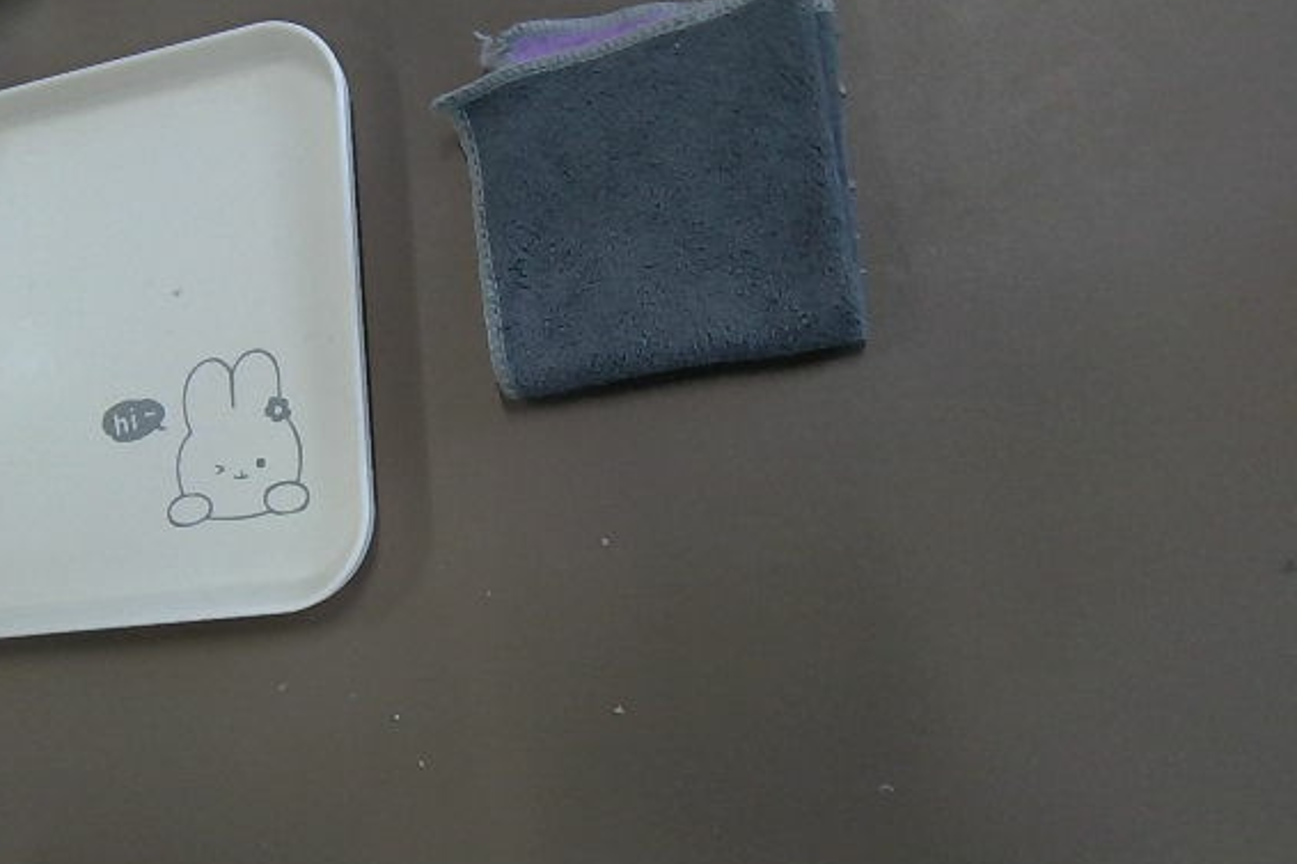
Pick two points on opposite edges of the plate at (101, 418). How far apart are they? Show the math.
Physical span: about 22.7 cm
Opposite edges: (71, 74), (105, 625)
Span in the image = sqrt((105 - 71)^2 + (625 - 74)^2) = 552 px
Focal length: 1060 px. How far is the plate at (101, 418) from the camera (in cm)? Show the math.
Depth = focal length * physical span / span in the image = 1060 * 22.7 / 552 = 43.6 cm
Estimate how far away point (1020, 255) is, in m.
0.328
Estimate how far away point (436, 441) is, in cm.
37.7
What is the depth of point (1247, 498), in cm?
30.3
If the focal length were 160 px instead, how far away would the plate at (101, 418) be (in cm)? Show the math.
Depth = focal length * physical span / span in the image = 160 * 22.7 / 552 = 6.6 cm
